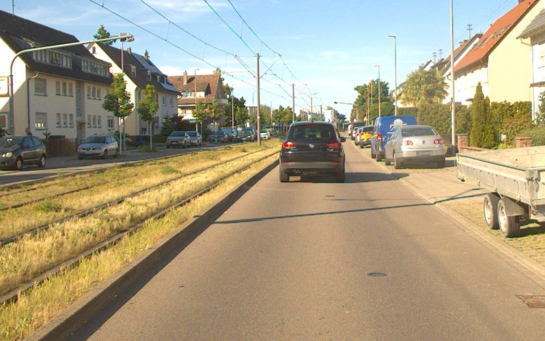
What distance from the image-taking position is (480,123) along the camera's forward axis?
103 feet

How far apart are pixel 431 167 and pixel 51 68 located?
146ft

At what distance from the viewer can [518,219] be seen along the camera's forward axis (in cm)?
993

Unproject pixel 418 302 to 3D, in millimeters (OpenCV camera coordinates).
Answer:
(1287, 1111, 6561)

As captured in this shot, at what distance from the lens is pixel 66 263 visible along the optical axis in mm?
8564

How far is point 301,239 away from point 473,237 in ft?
7.98

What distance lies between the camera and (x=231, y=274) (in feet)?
26.0

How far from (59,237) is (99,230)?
21.7 inches

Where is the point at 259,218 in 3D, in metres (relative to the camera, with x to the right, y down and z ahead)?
(-0.22, 0.78, 12.74)

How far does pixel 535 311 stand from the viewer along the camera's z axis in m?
6.22

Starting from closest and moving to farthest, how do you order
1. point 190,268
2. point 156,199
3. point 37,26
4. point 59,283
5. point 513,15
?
1. point 59,283
2. point 190,268
3. point 156,199
4. point 513,15
5. point 37,26

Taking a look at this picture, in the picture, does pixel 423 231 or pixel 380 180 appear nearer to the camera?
pixel 423 231

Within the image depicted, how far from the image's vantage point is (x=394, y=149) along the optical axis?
86.8ft

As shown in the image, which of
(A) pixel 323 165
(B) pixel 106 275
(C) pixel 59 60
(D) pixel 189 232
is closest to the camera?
(B) pixel 106 275

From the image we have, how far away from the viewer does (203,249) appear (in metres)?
9.55

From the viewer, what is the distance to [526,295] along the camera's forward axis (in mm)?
6846

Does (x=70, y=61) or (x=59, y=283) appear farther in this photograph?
(x=70, y=61)

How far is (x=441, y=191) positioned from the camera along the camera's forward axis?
55.9 feet

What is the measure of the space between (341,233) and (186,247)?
2.40 m

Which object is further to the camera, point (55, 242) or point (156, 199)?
point (156, 199)

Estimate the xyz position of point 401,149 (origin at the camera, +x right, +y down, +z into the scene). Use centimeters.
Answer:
(447, -70, 2555)

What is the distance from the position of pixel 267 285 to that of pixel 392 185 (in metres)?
12.3

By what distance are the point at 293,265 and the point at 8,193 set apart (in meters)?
13.7
